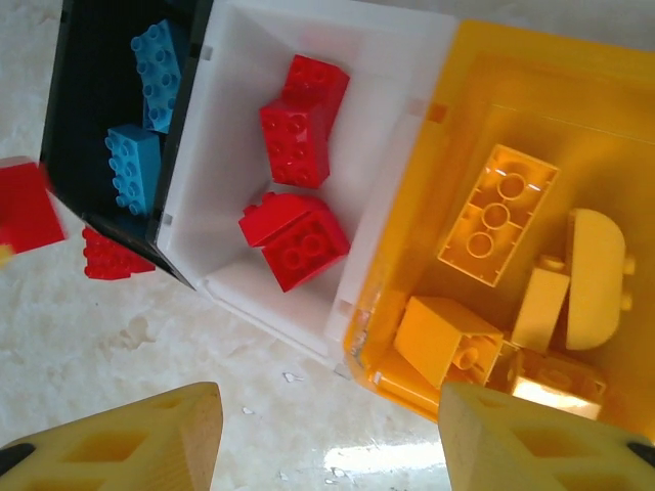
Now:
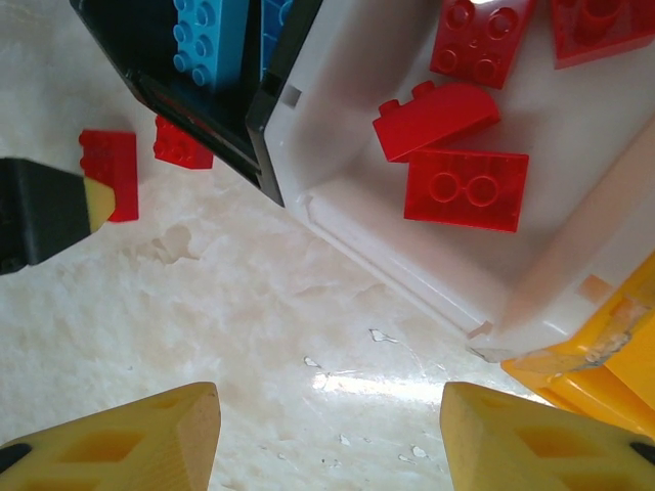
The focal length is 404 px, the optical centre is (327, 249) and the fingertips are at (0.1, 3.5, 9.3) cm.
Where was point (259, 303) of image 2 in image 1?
[203, 368]
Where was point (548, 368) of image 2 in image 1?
[357, 370]
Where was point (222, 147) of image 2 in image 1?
[151, 255]
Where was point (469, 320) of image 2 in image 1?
[323, 349]
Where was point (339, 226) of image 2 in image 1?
[230, 297]
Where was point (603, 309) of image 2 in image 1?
[351, 319]
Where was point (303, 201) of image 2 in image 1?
[202, 284]
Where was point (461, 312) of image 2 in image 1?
[316, 344]
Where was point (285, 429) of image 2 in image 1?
[238, 477]
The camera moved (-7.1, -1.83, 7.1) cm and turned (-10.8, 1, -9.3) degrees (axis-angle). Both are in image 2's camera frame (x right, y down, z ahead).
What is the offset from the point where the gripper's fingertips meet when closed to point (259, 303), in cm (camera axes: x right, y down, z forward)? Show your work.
Match in image 1: (203, 368)
Lens distortion: small
With the camera's turn undone = (203, 368) rotated by (10.8, -1, 9.3) degrees = (188, 268)
Shift in x = 188 - 259 = -71 px
Pixels from centre = 188 - 327 = -139 px
Depth = (focal length · move right - pixels from centre · move ahead) / shift = (404 · (-7.1) - (-139) · 7.1) / (-71) = (-2868.4 - (-986.9)) / (-71) = -1881.5 / (-71) = 26.5 cm
Right of the camera = (x - centre x) · depth / focal length = (259 - 327) · 26.5 / 404 = -4.5 cm
Down from the camera = (y - centre y) · depth / focal length = (303 - 249) · 26.5 / 404 = 3.5 cm
From the fingertips = (right, down, depth) - fingertips = (-4.5, 3.5, 26.5) - (0.1, 3.5, 9.3) = (-4.6, 0.0, 17.2) cm
Would closing now pinch that exact spot? no
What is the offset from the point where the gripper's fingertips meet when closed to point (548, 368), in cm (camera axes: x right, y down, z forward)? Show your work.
Match in image 1: (357, 370)
Lens distortion: small
With the camera's turn undone = (357, 370) rotated by (10.8, -1, 9.3) degrees = (336, 293)
Shift in x = 336 - 548 = -212 px
Pixels from centre = 336 - 327 = 9 px
Depth = (focal length · move right - pixels from centre · move ahead) / shift = (404 · (-7.1) - 9 · 7.1) / (-212) = (-2868.4 - 63.9) / (-212) = -2932.3 / (-212) = 13.8 cm
Right of the camera = (x - centre x) · depth / focal length = (548 - 327) · 13.8 / 404 = 7.5 cm
Down from the camera = (y - centre y) · depth / focal length = (368 - 249) · 13.8 / 404 = 4.1 cm
From the fingertips = (right, down, depth) - fingertips = (7.5, 4.1, 13.8) - (0.1, 3.5, 9.3) = (7.4, 0.6, 4.5) cm
Would closing now pinch that exact spot? no
